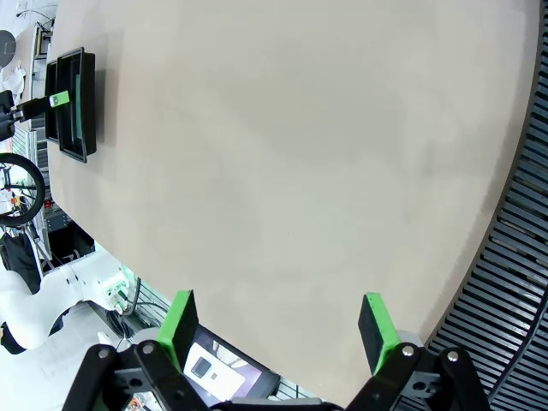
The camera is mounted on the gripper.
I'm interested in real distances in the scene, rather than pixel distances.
Can you estimate how far point (386, 288) is from point (257, 99)?
=> My estimate is 21.9 cm.
From this vantage point, how far off is point (386, 288)?
=> About 26.4 cm.
Find the real distance, not the image one, between point (159, 83) and point (298, 368).
=> It's about 40.8 cm.
Tell me the distance from the viewpoint to point (402, 14).
=> Its depth is about 19.4 cm.
Find the real distance, not the image one, between point (466, 232) and point (184, 166).
=> About 31.7 cm.
please estimate depth for point (298, 368)
=> 35.2 cm.
Is point (159, 83) out past 80 cm from the camera? Yes or no?
=> No
Which of the two, point (466, 232) or point (257, 99), is further from the camera?
=> point (257, 99)
